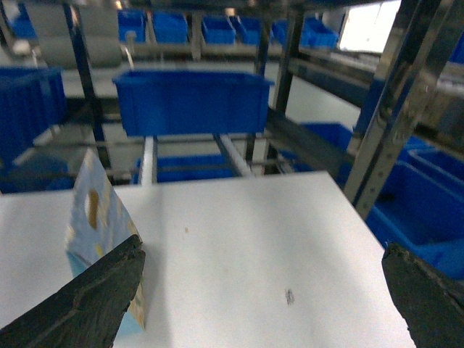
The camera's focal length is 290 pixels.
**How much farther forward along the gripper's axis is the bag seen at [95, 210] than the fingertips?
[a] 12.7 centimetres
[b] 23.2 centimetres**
a

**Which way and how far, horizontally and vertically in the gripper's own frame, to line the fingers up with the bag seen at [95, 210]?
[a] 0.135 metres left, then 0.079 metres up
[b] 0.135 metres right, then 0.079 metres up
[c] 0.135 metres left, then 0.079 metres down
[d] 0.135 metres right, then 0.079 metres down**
c

